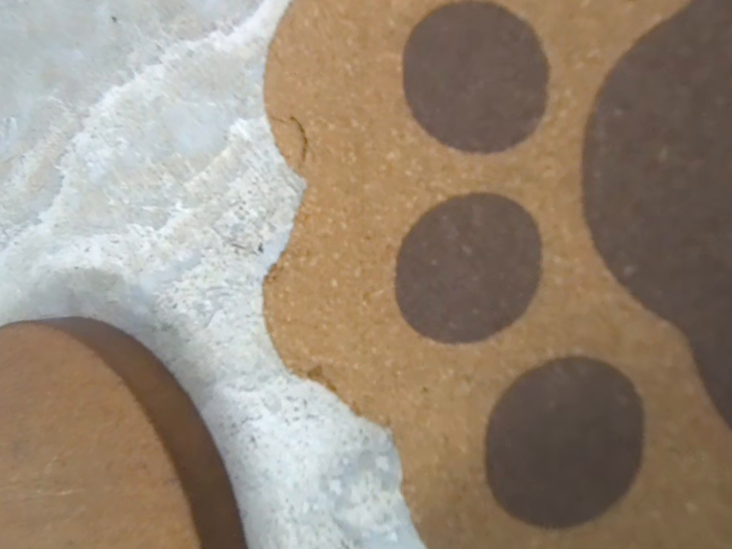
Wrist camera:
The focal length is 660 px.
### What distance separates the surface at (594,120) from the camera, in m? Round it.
Maybe 0.09 metres.

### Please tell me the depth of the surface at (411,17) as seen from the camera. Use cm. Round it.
10 centimetres.

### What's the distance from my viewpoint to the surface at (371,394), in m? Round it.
0.11 metres or so.

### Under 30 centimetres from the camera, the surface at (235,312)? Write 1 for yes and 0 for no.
1

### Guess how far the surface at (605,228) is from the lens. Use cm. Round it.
Approximately 9 centimetres.

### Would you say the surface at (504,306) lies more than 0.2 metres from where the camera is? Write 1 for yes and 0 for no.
0

